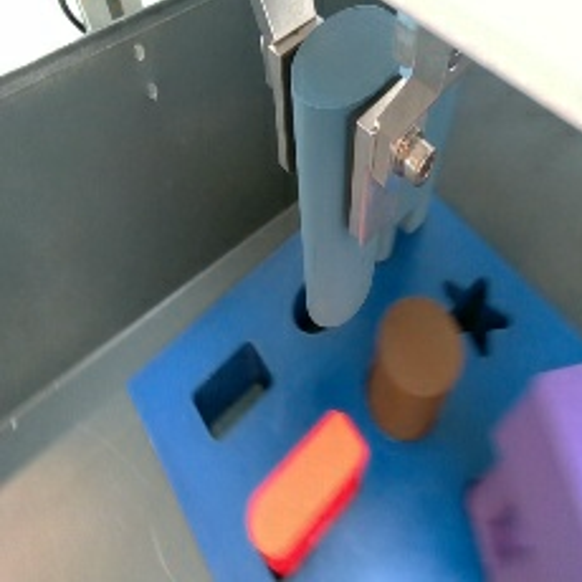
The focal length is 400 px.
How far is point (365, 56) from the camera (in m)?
0.12
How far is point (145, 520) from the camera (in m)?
0.25
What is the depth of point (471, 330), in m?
0.28
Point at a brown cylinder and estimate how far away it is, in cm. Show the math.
Pixel: (418, 352)
Edges: (376, 361), (457, 378)
Apparent size = √((457 − 376)² + (378 − 361)²) = 83 px
True size ≈ 3.8 cm
Depth = focal length × true size / apparent size = 400 × 3.8 / 83 = 18.3 cm
